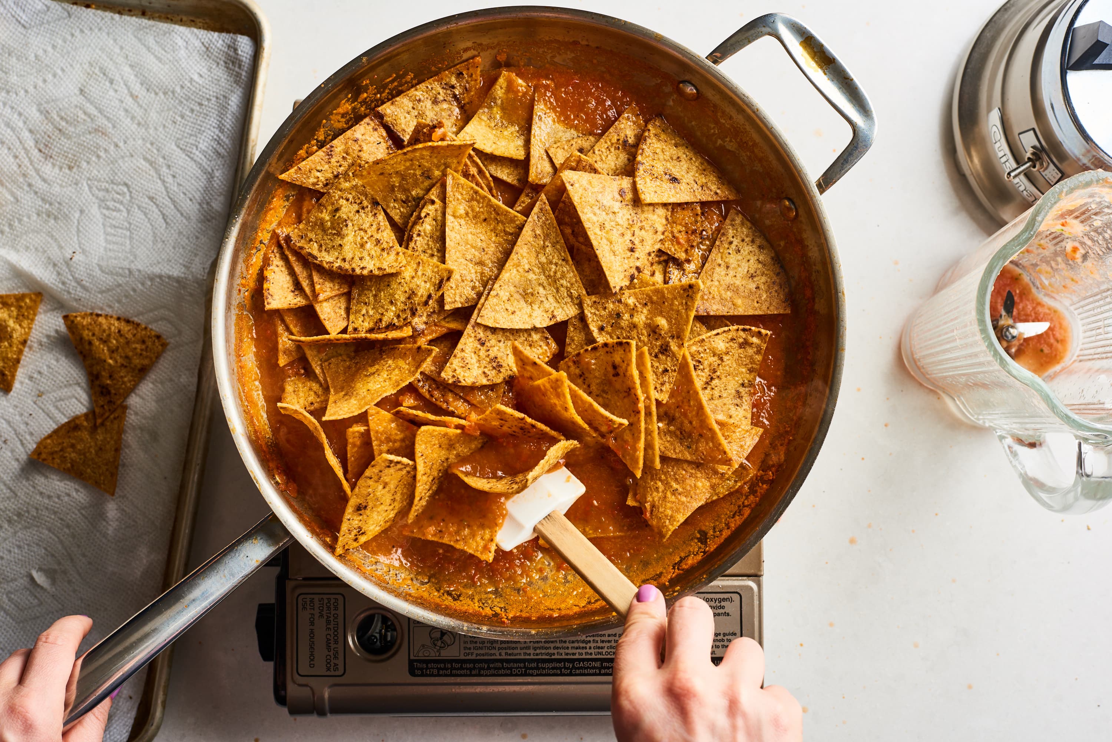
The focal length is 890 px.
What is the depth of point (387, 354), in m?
0.470
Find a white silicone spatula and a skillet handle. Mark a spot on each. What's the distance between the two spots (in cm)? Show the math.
White silicone spatula: pixel (564, 535), depth: about 44.8 cm
Skillet handle: pixel (172, 614), depth: about 42.0 cm
Offset across the image: about 18.7 cm
Depth offset = 44.8 - 42.0 = 2.8 cm
Total distance = sqrt(offset across the image^2 + depth offset^2) = sqrt(18.7^2 + 2.8^2) = 18.9 cm
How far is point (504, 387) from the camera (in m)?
0.482
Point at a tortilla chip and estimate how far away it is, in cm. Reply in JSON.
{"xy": [475, 240], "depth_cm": 47.6}
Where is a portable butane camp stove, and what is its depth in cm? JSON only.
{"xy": [437, 660], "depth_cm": 51.0}
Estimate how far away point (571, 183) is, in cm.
46.6
